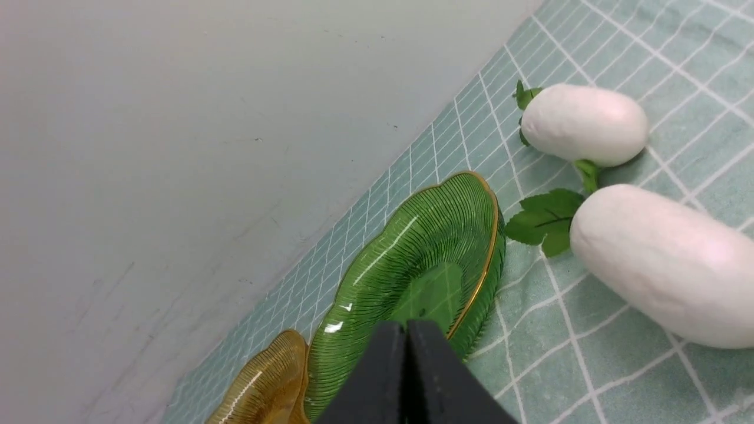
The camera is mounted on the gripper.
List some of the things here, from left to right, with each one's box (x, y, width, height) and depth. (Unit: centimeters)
1. brown scalloped bowl: [206, 329, 103, 95], 62.8 cm
2. green leaf-shaped dish: [305, 172, 200, 250], 50.8 cm
3. white radish: [521, 84, 128, 83], 35.2 cm
4. white radish: [570, 184, 184, 165], 22.7 cm

